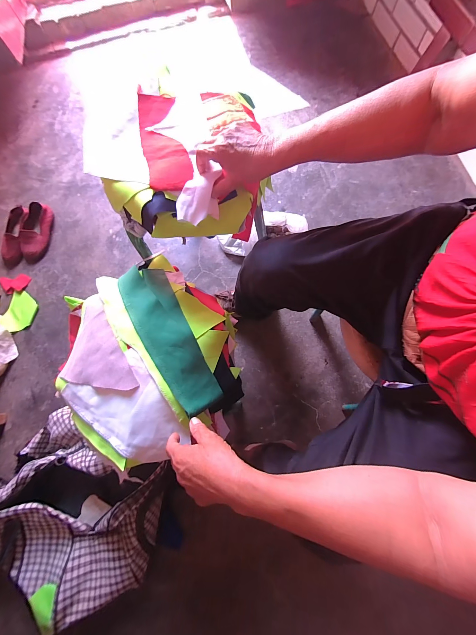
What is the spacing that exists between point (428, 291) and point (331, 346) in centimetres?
48.0

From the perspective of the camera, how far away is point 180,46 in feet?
4.301

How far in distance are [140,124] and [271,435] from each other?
0.768 metres

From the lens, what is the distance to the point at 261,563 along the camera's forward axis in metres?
0.620

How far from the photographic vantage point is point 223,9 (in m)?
1.220

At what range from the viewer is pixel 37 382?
0.770m

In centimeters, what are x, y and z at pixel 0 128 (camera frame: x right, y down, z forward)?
(-106.7, -85.1, 110.8)

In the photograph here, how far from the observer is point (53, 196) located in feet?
3.223

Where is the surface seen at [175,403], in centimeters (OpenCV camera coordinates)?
(-10.4, 14.5, 41.3)

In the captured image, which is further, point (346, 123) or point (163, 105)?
point (163, 105)

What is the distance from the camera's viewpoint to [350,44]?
116.2cm

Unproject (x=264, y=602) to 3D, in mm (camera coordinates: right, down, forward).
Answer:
(65, 688, 595)

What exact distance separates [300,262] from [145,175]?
0.294 m

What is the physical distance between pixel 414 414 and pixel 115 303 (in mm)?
517

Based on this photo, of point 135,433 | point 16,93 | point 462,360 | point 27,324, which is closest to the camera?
point 462,360

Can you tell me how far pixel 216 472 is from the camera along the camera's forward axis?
0.275m

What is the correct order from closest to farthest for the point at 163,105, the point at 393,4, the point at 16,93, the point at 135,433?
the point at 135,433
the point at 163,105
the point at 393,4
the point at 16,93

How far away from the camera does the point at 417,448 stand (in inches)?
11.99

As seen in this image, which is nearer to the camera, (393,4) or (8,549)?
(8,549)

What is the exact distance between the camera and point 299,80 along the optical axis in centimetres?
108.7

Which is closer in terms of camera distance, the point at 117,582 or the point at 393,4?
the point at 117,582

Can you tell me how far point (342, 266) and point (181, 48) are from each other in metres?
1.724

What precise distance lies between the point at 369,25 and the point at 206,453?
191.0 centimetres
